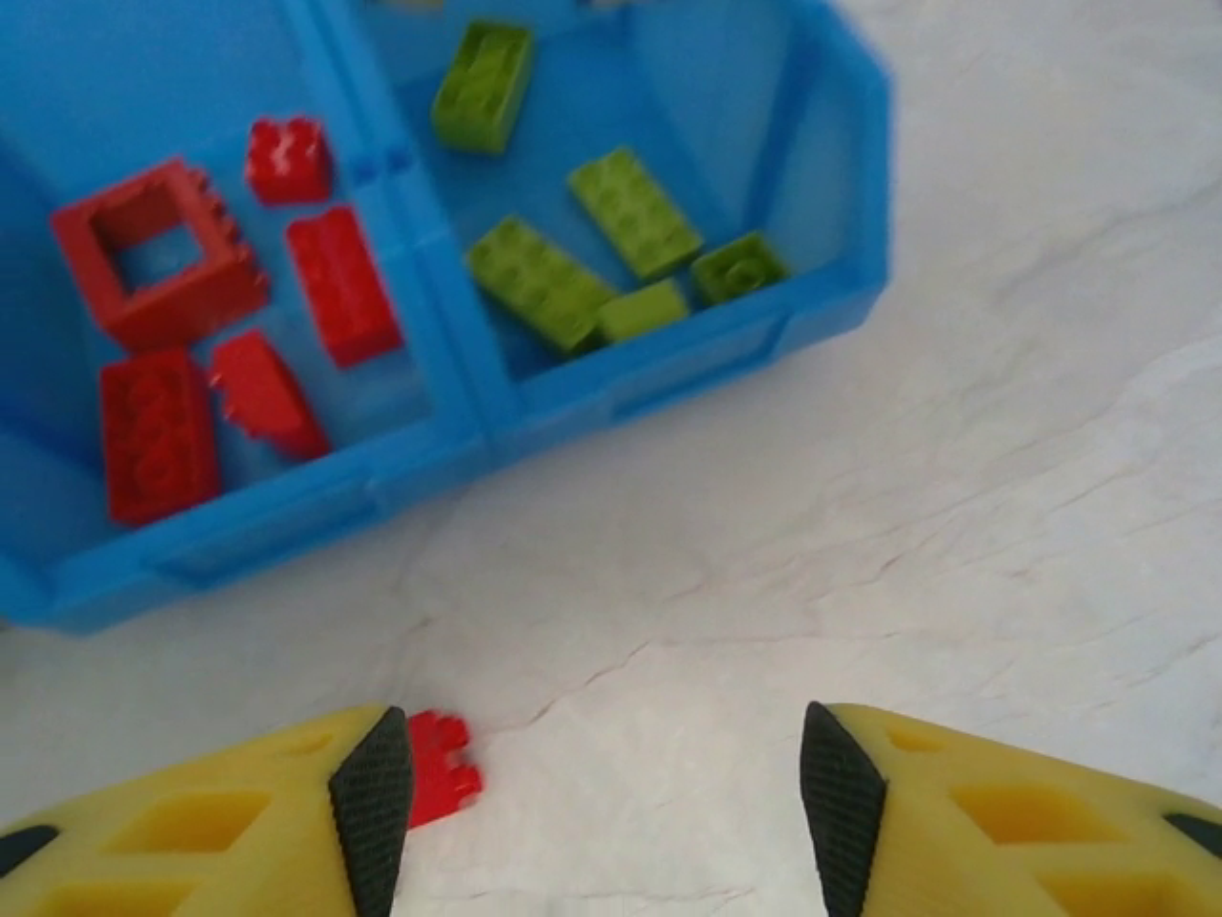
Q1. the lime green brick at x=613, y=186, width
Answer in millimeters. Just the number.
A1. 32

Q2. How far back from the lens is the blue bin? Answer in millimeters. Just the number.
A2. 279

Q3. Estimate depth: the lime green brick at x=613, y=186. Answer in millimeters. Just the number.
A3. 330

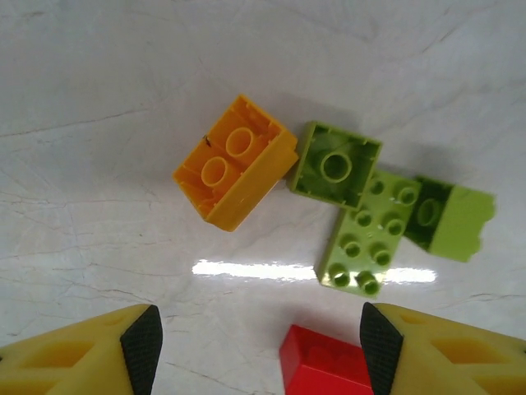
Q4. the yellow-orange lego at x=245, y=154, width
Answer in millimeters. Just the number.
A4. 46

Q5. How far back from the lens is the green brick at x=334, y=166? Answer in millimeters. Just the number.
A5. 143

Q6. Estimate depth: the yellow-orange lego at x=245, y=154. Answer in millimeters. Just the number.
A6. 128

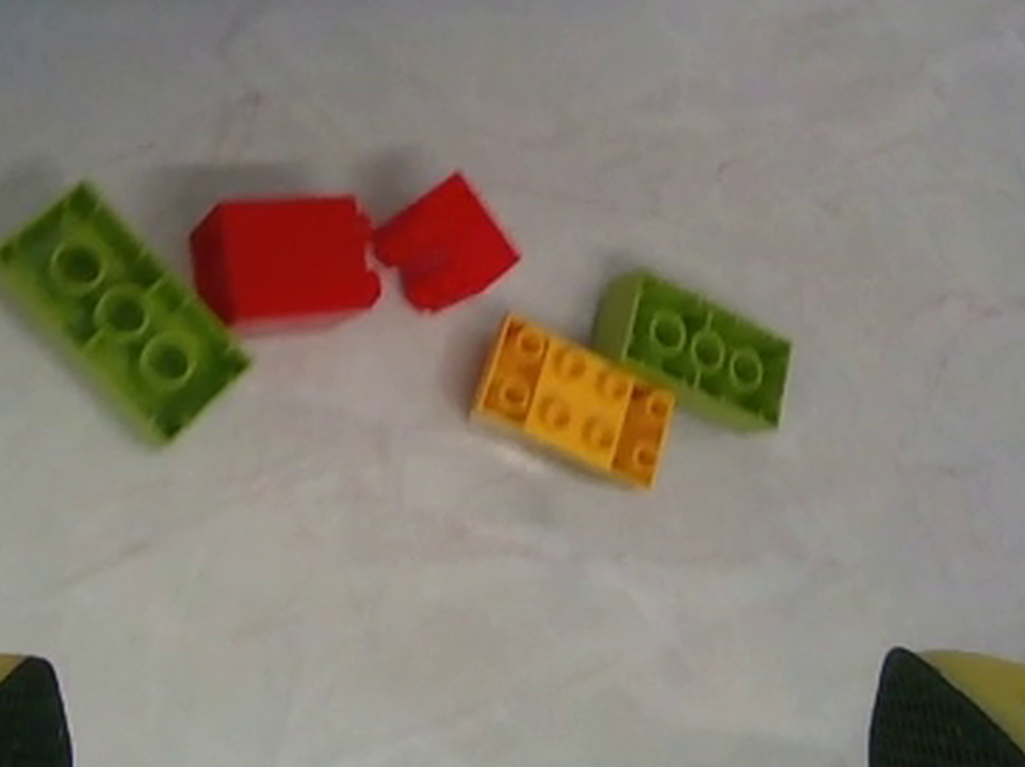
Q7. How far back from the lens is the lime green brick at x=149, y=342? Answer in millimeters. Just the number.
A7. 274

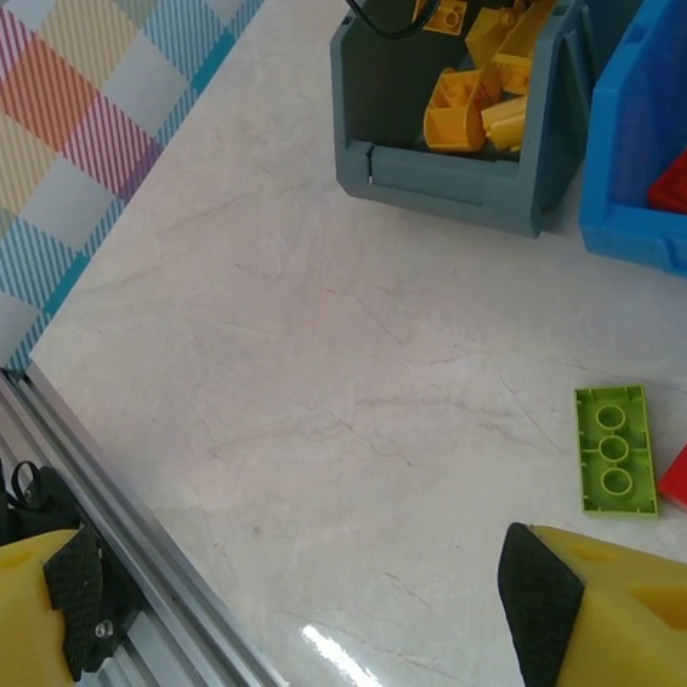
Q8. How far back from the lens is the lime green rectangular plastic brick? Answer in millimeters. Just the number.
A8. 276

